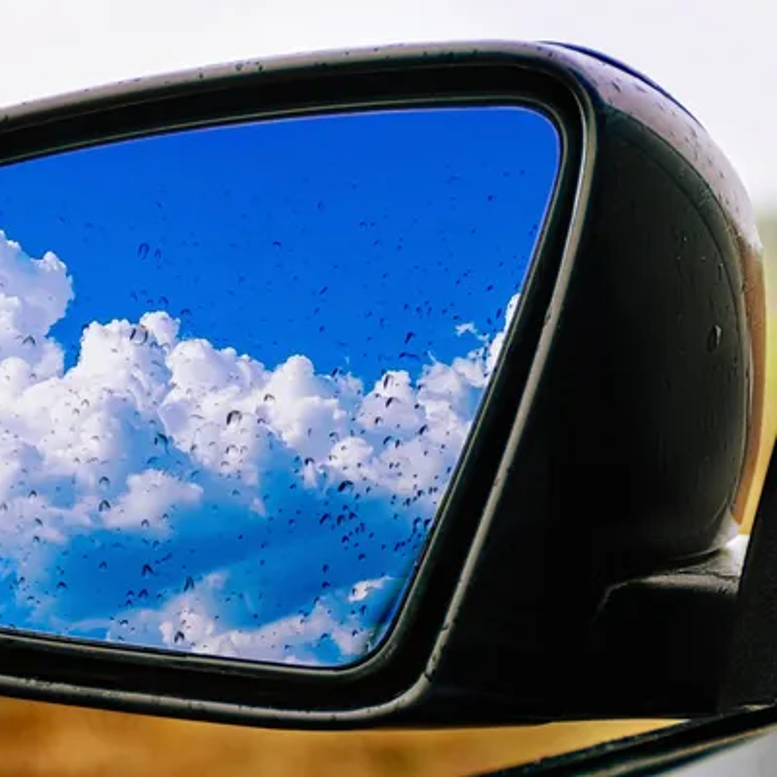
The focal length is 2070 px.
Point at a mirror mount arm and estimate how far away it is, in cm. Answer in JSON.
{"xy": [661, 640], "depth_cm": 44.5}
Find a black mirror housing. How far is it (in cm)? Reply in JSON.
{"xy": [529, 485], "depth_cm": 42.9}
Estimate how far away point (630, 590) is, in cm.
44.4
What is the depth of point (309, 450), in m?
0.544
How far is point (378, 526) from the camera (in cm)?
52.9
